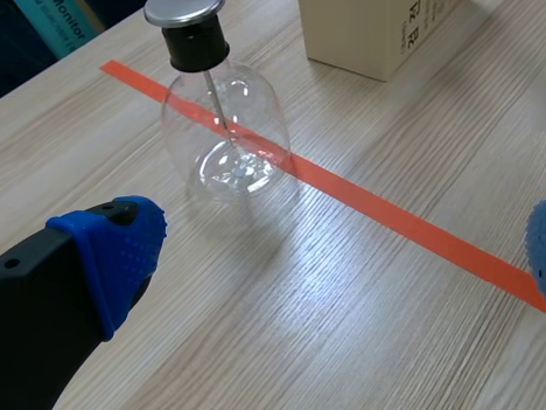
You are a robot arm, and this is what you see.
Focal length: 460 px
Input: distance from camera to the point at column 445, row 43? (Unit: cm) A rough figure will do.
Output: 45
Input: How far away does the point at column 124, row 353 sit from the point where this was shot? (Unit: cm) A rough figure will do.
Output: 32
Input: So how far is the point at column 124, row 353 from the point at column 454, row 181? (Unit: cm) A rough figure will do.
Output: 27
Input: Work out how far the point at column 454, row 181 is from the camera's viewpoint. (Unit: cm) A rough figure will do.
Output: 35
